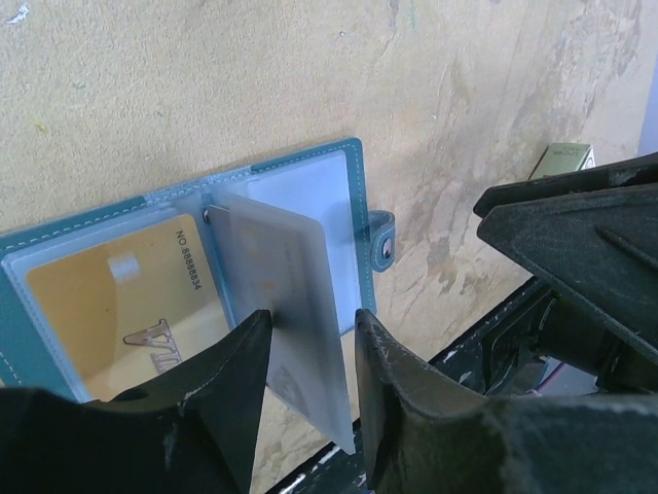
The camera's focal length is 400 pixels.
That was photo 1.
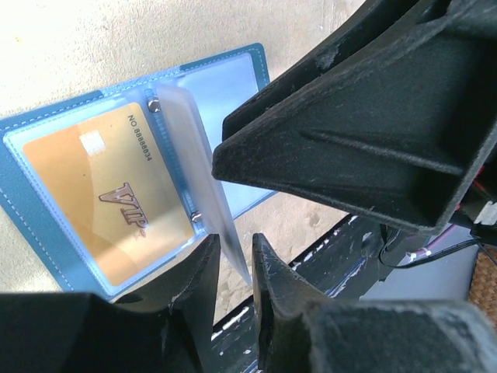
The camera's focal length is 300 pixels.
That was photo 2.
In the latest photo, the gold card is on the left.
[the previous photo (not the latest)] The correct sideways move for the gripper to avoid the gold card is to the right.
